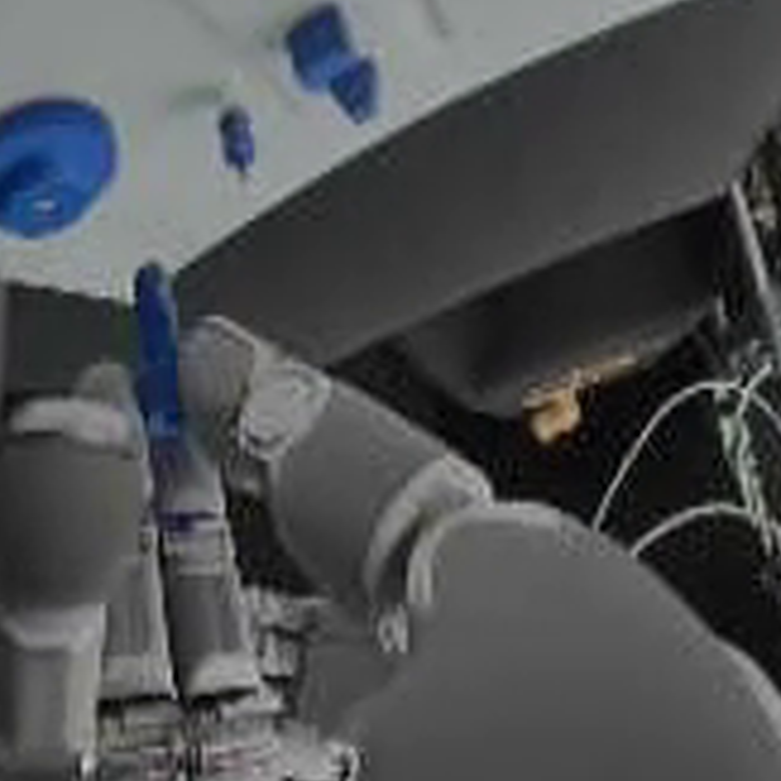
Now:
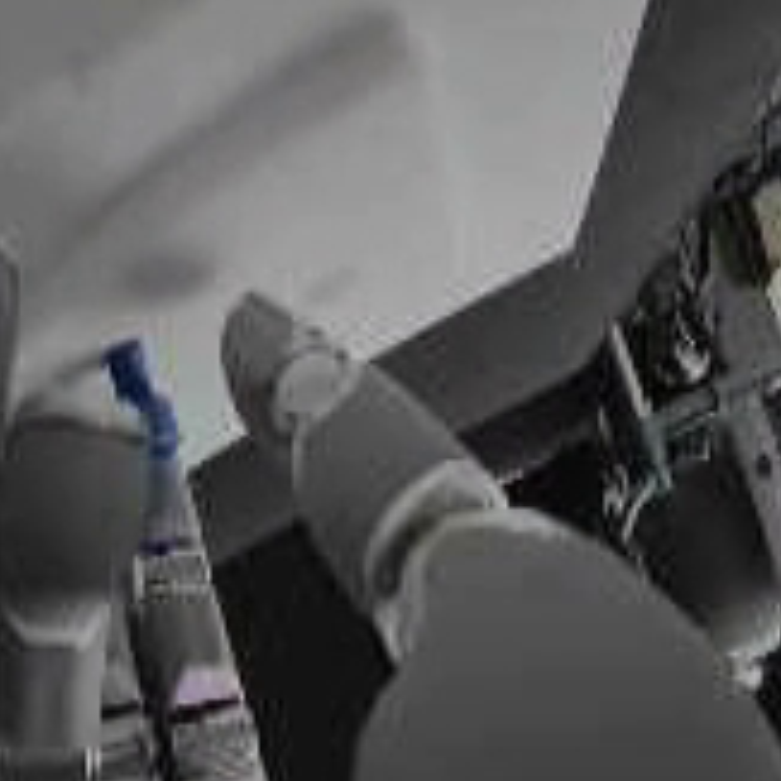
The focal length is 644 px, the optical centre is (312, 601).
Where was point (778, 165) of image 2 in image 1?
out of view
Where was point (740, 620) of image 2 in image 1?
out of view
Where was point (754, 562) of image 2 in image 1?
out of view
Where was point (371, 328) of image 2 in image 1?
out of view
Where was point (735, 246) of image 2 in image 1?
out of view
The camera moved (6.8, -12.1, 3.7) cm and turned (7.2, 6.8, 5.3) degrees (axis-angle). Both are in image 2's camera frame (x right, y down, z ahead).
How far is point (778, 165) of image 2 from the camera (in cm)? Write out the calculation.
Same point in image 1: out of view, so can't triangulate
Estimated depth ≈ 97.8 cm
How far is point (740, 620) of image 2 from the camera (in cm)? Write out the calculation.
Same point in image 1: out of view, so can't triangulate
Estimated depth ≈ 114.0 cm
